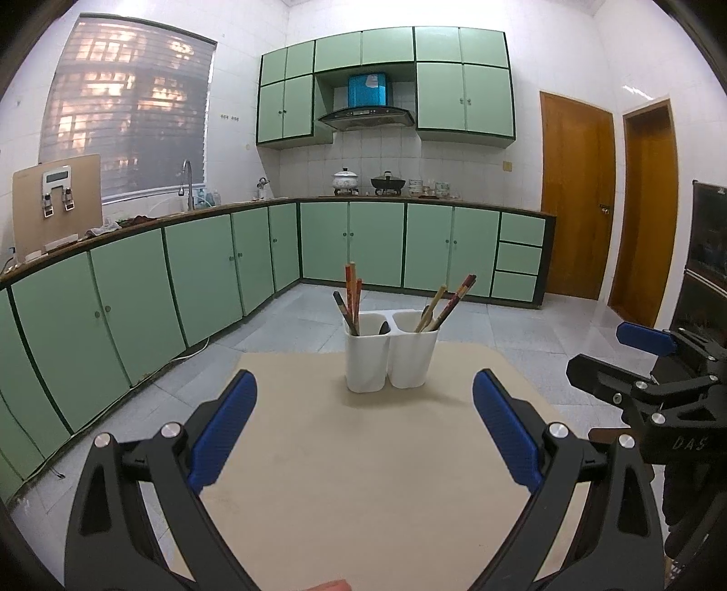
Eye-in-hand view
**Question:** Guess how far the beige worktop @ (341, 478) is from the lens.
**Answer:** About 1.0 ft.

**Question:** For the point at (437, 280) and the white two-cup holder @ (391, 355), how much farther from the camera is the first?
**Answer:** About 5.8 ft.

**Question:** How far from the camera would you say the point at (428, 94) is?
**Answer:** About 5.7 ft.

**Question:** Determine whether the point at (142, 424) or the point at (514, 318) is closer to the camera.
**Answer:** The point at (142, 424).

